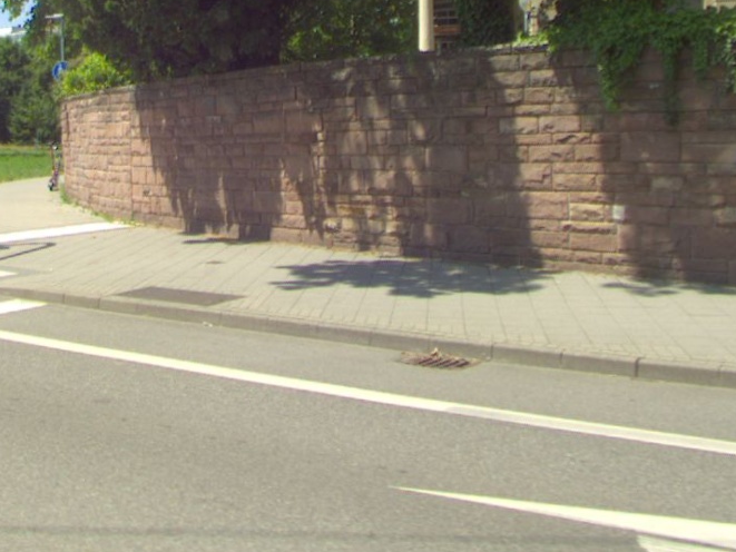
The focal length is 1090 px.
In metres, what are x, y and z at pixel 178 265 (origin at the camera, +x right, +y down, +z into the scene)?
(-2.24, -0.09, 12.96)

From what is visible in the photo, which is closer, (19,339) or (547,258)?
(19,339)

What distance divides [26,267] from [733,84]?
811 cm

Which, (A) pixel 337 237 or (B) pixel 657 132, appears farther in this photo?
(A) pixel 337 237

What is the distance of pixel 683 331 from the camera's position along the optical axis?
9.34 metres

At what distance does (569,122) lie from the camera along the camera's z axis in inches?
474

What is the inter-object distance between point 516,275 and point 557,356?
3.71 meters

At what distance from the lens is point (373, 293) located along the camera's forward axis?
10955mm

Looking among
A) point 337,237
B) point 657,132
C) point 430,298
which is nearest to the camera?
point 430,298

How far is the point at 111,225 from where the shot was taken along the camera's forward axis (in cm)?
1800

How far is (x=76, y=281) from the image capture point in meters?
11.7

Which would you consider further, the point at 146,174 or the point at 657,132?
the point at 146,174

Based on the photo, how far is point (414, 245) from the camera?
13455 mm

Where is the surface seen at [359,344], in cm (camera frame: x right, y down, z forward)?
(-10, 53, 916)

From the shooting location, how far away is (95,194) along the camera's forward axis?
68.3 ft

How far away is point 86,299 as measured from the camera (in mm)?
10684

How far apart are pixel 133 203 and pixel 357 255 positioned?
252 inches

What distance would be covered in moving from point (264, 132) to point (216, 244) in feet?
5.38

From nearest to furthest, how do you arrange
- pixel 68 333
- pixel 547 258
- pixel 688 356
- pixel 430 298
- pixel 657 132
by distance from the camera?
pixel 688 356, pixel 68 333, pixel 430 298, pixel 657 132, pixel 547 258

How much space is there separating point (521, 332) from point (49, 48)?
3893 centimetres

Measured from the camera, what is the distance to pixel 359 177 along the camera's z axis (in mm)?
13910

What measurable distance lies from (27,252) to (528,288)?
716 cm

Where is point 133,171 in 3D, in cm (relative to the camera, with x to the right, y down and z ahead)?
(-406, -171, 1865)
